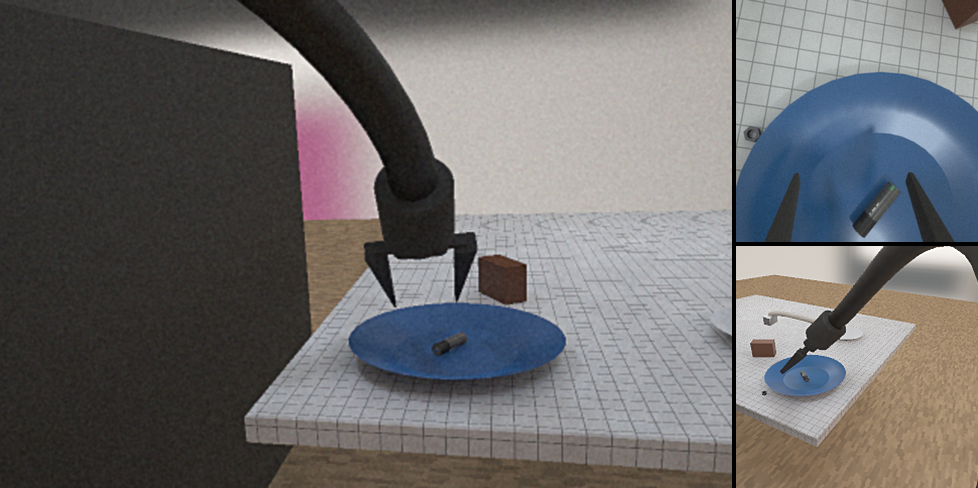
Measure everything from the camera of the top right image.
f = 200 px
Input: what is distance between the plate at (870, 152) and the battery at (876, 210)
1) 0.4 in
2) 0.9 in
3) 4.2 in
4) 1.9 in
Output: 4)
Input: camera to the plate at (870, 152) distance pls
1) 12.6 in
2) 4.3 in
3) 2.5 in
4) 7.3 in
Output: 4)
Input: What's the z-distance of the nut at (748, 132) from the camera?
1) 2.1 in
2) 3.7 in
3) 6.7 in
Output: 3)
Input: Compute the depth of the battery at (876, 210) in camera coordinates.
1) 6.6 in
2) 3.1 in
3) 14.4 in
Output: 1)
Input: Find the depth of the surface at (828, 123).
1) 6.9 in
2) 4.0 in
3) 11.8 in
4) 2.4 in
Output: 1)
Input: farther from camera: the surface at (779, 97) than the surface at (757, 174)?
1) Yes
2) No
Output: 1)
